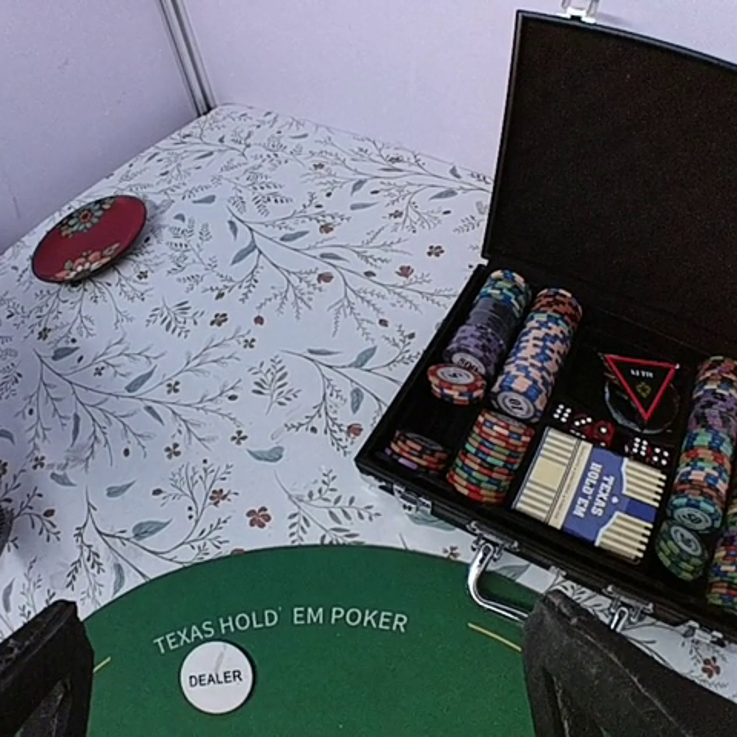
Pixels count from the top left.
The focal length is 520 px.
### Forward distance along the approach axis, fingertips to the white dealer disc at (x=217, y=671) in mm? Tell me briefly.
About 114 millimetres.

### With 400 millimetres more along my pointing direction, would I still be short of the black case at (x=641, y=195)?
Nope.

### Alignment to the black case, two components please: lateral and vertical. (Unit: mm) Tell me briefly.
Approximately 244 millimetres right and 66 millimetres up.

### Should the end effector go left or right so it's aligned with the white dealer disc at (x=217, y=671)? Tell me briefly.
I'm going with left.

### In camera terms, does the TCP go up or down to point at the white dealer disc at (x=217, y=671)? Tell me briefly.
Looks like down.

